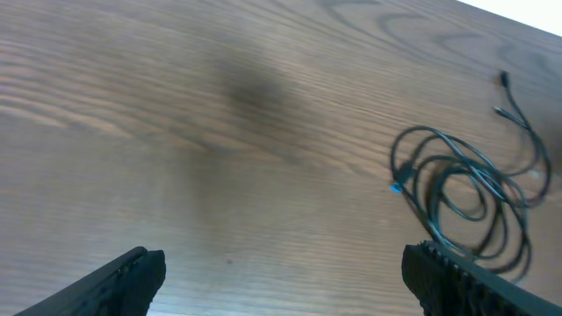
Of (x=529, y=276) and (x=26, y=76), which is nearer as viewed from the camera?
(x=26, y=76)

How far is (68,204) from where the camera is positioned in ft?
0.84

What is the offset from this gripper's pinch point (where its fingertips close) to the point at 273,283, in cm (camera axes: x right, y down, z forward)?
(-0.9, 9.3, 19.1)

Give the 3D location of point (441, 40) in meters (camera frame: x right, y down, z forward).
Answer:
(0.255, -0.191, 0.457)

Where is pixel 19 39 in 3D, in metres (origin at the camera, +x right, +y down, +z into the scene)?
(-0.265, -0.120, 0.284)

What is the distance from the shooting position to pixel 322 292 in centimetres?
29.7

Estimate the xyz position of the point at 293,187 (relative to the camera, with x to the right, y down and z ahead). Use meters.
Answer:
(0.011, 0.032, 0.320)

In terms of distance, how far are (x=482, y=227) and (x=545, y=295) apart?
0.12 metres

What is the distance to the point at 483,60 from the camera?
47.3cm

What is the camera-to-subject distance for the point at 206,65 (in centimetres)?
33.2

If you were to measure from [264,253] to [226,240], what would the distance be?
0.04m

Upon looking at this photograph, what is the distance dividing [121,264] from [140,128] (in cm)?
24.6

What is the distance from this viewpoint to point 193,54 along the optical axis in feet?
1.09

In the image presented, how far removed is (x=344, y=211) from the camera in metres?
0.33

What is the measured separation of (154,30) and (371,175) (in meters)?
0.31

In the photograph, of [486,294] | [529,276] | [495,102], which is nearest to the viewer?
[486,294]

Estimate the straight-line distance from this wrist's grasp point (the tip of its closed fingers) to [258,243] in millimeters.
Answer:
207

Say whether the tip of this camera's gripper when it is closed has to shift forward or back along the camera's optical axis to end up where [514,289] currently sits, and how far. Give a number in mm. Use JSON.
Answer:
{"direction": "back", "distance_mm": 32}

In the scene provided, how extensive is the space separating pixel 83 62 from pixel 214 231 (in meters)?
0.22

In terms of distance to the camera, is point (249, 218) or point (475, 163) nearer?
point (249, 218)

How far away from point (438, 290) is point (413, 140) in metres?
0.34

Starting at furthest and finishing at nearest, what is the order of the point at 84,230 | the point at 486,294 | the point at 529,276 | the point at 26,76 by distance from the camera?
the point at 529,276 > the point at 26,76 > the point at 84,230 > the point at 486,294

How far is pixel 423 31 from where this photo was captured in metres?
0.45

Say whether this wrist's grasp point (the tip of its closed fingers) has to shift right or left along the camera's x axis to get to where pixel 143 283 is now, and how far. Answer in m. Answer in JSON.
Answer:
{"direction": "left", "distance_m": 0.042}

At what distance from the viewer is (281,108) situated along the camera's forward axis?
1.127ft

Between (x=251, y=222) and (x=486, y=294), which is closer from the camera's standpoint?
(x=486, y=294)

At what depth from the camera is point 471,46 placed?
47.3cm
